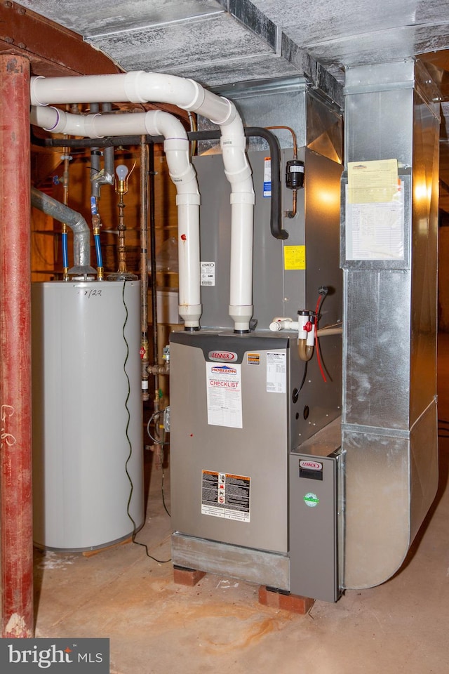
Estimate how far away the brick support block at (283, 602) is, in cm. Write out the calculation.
Edge pixels: (258, 595), (311, 608)
Real size ≈ 23.7 cm
Apparent size = √((311 - 258)² + (608 - 595)²) = 55 px
Focal length ≈ 620 px
Depth = focal length · real size / apparent size = 620 · 23.7 / 55 = 267.2 cm
